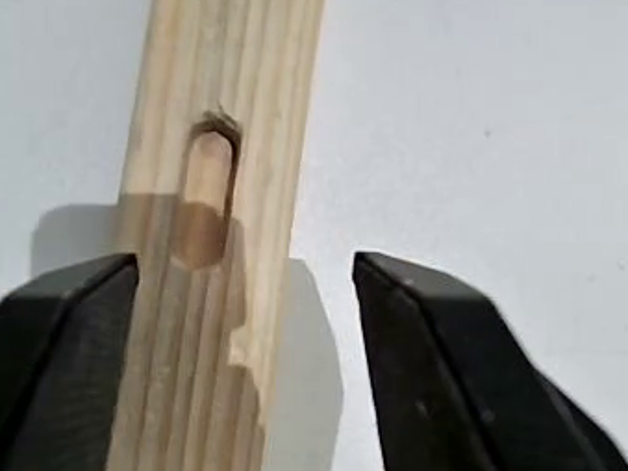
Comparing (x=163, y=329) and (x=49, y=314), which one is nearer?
(x=49, y=314)

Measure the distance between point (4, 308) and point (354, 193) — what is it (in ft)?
0.295

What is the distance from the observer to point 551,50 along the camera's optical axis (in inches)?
6.05

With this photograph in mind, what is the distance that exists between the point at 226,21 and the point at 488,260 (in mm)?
84

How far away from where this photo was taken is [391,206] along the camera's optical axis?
14.1cm

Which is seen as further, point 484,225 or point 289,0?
point 484,225

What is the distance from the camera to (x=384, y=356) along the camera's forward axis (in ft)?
0.290

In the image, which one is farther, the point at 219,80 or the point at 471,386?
the point at 219,80

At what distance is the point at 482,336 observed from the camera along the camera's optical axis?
7.0 cm

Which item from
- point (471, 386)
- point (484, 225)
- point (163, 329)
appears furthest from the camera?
point (484, 225)

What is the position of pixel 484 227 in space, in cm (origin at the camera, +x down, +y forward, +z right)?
(-0.2, 14.5, 4.2)

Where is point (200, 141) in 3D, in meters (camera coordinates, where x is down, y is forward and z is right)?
(-0.019, 0.113, -0.023)

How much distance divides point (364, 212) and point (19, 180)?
3.27 inches

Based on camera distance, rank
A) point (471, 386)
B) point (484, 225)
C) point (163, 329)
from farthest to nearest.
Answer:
1. point (484, 225)
2. point (163, 329)
3. point (471, 386)

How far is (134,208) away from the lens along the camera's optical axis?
0.363 ft

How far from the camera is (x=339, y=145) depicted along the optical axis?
140 mm

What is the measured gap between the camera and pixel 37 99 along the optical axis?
0.420 ft

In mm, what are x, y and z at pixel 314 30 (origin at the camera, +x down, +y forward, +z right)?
(-44, 122, 0)

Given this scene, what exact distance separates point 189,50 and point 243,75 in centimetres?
1.2

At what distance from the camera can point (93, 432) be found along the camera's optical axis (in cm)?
7.7

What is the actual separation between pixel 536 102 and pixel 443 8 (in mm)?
34

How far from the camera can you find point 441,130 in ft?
0.478

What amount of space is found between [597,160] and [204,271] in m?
0.105
